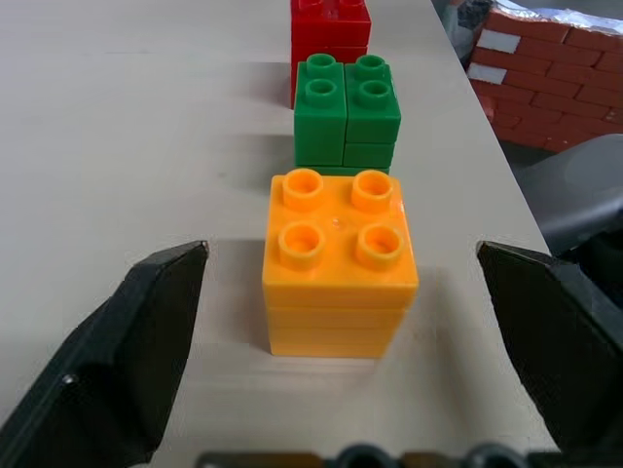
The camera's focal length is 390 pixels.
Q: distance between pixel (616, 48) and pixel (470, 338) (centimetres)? 124.6 centimetres
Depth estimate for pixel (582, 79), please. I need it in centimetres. 105.1 centimetres
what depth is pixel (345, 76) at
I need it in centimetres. 12.4 centimetres
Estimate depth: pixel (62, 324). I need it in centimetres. 10.1 centimetres
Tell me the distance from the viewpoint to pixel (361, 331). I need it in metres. 0.088 metres
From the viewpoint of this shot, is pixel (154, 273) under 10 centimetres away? yes
